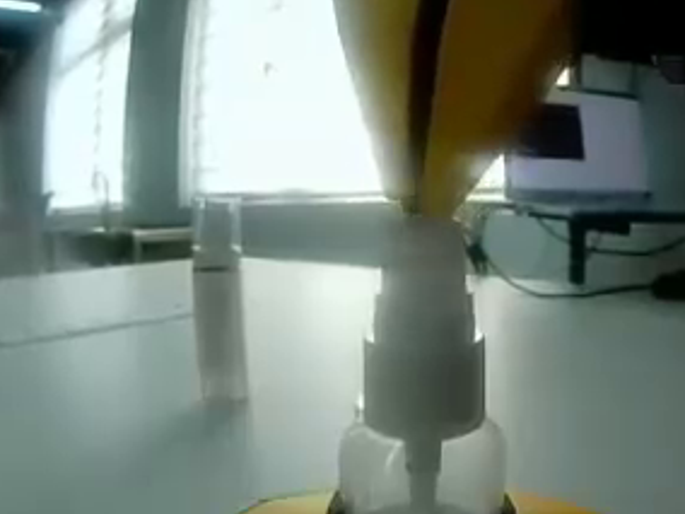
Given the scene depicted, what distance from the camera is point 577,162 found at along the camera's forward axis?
0.90 metres

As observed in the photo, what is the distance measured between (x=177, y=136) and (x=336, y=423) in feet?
8.14

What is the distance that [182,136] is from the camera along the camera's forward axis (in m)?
2.50

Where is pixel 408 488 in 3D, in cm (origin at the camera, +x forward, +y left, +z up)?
(8.5, -1.1, -4.2)

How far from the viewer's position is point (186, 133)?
250.1 cm

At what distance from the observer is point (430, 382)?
0.08 m

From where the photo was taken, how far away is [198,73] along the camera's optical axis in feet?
8.02

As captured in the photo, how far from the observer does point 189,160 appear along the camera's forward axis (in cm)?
252.9

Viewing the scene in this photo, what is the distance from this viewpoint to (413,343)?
0.272 feet

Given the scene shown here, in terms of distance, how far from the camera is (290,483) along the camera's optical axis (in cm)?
22.4

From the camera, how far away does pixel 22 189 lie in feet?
12.89

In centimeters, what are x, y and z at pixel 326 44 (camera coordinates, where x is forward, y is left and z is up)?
(189.7, 7.6, 83.6)

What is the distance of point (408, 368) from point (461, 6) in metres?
0.07

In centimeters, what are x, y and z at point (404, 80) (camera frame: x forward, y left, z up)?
(9.3, -1.1, 3.4)
